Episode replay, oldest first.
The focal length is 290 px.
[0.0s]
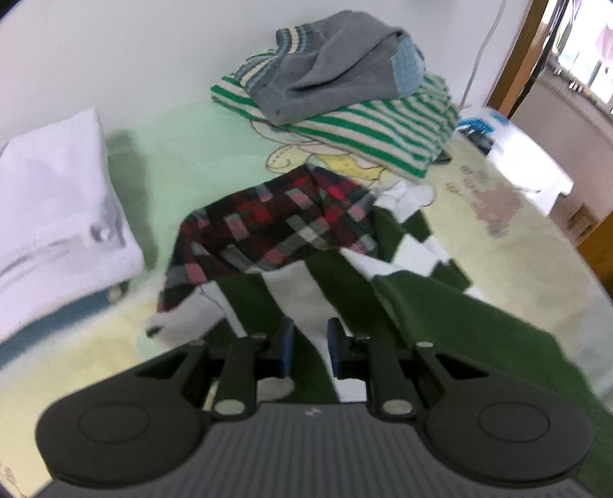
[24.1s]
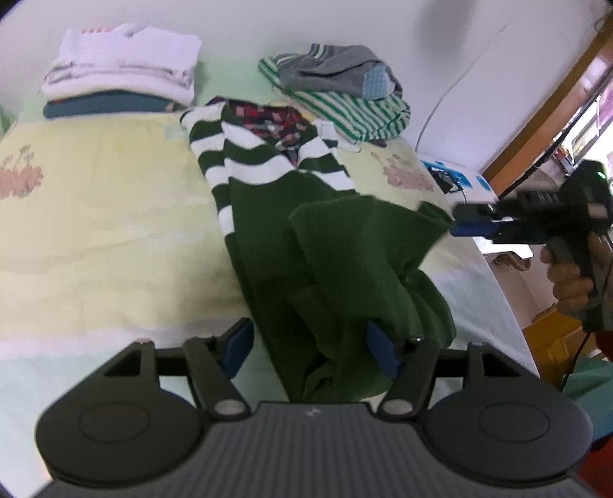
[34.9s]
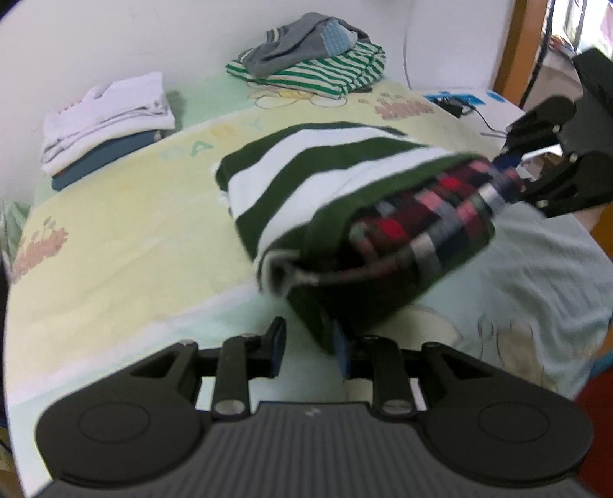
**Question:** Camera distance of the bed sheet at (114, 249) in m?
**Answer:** Approximately 0.257 m.

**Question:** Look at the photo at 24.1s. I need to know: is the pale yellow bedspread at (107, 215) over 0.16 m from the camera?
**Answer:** Yes.

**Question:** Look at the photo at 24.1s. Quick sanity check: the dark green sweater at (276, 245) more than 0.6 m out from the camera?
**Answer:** No.

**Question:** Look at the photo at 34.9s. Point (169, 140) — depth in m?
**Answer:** Approximately 0.386 m.

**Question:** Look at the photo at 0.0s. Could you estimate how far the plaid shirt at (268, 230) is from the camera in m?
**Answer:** Approximately 0.229 m.

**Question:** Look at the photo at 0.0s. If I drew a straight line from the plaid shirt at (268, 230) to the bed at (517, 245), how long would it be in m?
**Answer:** Approximately 0.278 m.

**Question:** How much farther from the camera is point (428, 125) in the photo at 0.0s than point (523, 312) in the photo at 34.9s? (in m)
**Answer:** 0.099 m.

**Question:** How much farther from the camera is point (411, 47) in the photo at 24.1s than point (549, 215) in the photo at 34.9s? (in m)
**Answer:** 0.408 m.

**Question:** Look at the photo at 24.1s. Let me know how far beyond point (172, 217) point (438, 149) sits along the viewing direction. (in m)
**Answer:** Approximately 0.761 m.

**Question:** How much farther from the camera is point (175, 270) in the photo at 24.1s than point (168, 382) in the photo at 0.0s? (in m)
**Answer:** 0.164 m.

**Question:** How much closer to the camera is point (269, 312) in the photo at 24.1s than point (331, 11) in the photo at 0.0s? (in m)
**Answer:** 0.104 m.

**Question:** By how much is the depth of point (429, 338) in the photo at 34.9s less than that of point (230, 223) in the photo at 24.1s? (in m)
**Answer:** 0.055 m.

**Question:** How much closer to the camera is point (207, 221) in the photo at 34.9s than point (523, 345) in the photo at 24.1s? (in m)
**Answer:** 0.088 m.

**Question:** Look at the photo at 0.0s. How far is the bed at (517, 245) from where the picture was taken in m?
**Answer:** Approximately 0.274 m.

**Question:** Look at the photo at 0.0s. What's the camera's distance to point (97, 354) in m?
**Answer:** Approximately 0.151 m.

